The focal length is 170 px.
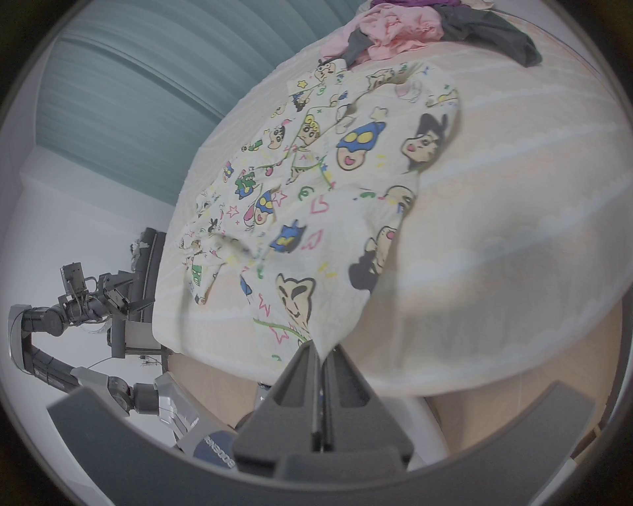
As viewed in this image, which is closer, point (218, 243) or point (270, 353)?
point (270, 353)

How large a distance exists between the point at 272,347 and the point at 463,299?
177 mm

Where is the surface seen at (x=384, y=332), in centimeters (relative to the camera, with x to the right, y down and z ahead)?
(5.2, 6.0, 11.6)

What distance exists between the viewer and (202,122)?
1120 millimetres

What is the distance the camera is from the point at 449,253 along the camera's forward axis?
0.10 m

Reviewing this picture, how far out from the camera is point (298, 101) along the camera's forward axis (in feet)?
0.84

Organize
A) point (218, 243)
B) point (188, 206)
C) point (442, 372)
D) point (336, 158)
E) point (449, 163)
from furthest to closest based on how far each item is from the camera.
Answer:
point (188, 206)
point (218, 243)
point (336, 158)
point (449, 163)
point (442, 372)

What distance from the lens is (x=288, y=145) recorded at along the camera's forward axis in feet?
0.79

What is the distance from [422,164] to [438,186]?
0.03 m

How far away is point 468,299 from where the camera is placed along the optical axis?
0.09 m

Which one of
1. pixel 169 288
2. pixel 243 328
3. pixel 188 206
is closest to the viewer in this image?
pixel 243 328

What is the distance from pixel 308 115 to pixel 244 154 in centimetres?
18.6

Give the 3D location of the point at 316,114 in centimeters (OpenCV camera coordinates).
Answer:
(0.1, -20.7, 21.2)

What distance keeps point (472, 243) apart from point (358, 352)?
0.394ft

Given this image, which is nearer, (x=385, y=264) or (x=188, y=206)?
(x=385, y=264)

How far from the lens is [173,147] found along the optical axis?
1.24 m

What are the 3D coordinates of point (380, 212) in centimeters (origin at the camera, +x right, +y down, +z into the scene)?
(4.9, -3.1, 12.3)

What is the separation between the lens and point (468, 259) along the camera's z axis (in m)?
0.10

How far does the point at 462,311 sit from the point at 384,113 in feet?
0.74

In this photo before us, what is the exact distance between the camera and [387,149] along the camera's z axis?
132 mm

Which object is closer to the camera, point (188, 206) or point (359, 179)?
point (359, 179)

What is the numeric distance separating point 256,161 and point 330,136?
138 mm

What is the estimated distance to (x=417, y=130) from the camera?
11.6 centimetres
